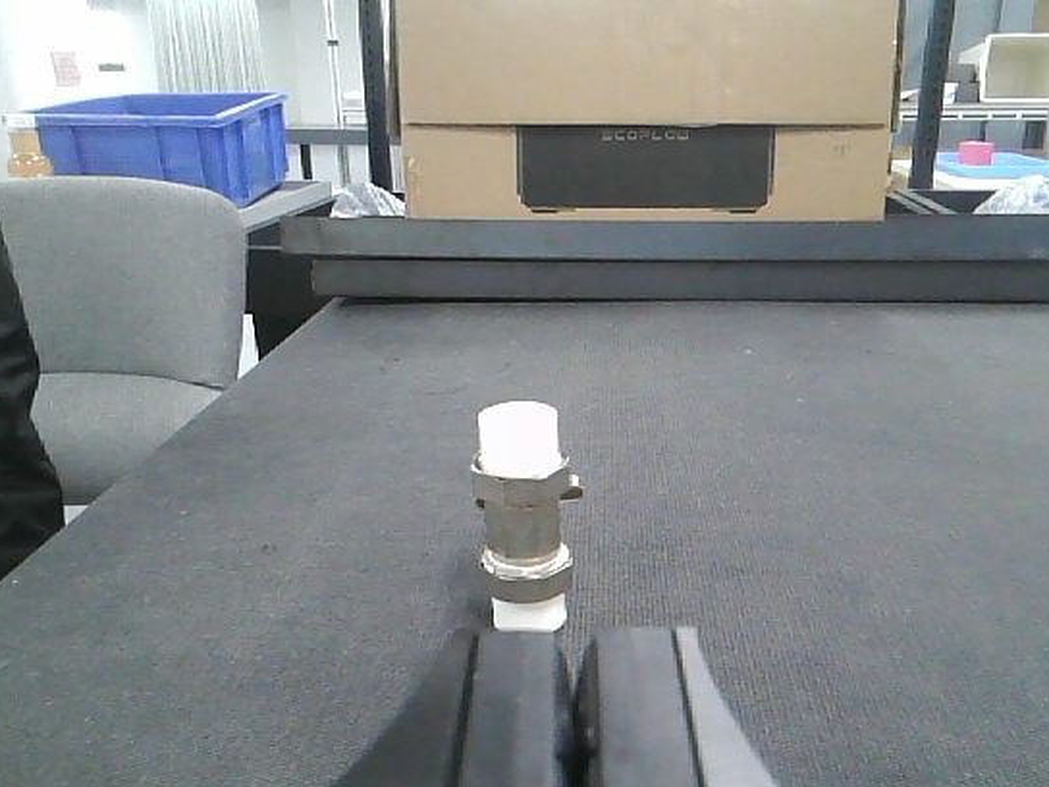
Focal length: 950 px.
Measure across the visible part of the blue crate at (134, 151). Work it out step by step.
Physical size ≈ 41.8 cm
Edges: (44, 153), (287, 148)
Size in the image = √((287 - 44)² + (153 - 148)²) = 243 px
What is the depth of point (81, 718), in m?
0.351
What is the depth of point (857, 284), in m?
0.896
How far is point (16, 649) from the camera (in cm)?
39.4
